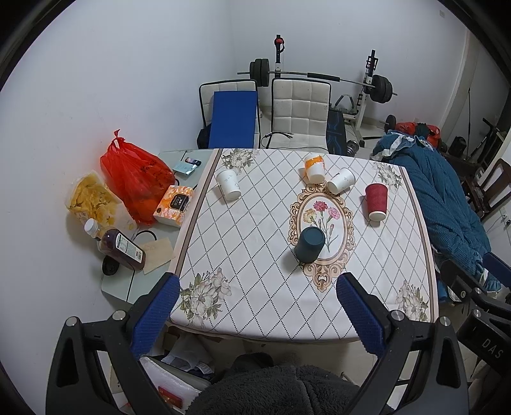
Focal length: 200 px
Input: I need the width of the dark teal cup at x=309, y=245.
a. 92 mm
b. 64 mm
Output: b
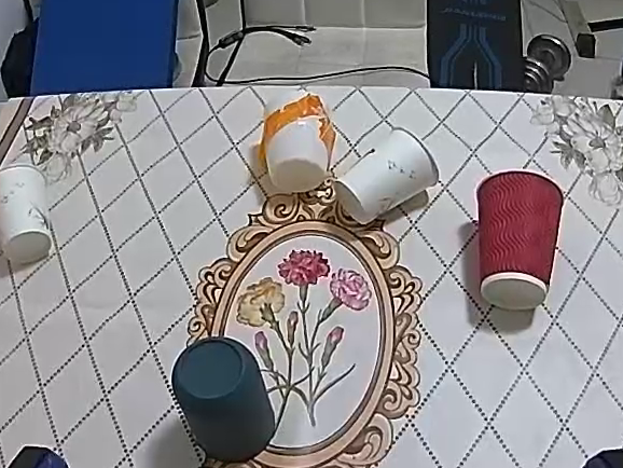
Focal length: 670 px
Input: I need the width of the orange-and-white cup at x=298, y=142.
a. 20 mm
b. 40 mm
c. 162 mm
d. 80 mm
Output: d
